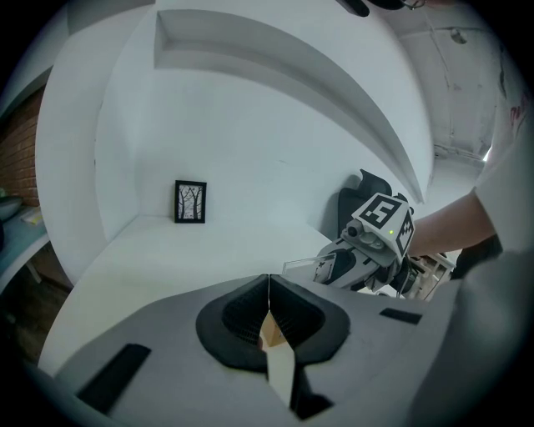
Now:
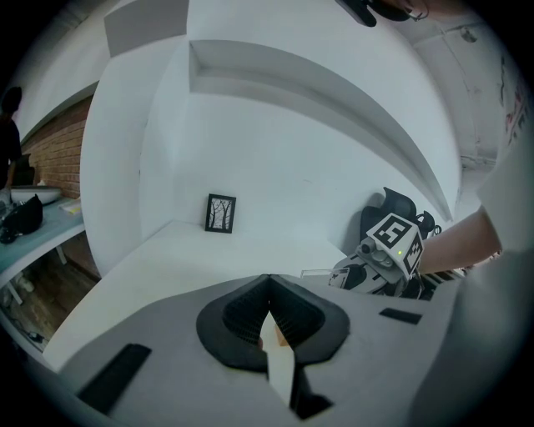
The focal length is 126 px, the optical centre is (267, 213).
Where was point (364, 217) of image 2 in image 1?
[341, 199]
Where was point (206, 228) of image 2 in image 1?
[176, 220]
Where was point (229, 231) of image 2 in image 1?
[202, 221]
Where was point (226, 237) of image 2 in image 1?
[199, 228]
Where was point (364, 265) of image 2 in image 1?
[352, 249]
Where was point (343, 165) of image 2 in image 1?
[320, 146]
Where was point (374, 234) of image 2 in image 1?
[360, 215]
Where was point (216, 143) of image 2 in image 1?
[182, 123]
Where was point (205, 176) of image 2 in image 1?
[170, 161]
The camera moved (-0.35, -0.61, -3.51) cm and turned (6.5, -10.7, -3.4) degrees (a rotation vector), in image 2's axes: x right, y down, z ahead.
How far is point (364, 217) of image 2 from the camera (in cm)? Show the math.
Match in image 1: (341, 199)
Lens distortion: too large to triangulate
Depth by eye ≈ 59.7 cm
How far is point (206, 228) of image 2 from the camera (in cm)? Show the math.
Match in image 1: (176, 220)
Lens distortion: too large to triangulate
Depth by eye ≈ 48.3 cm
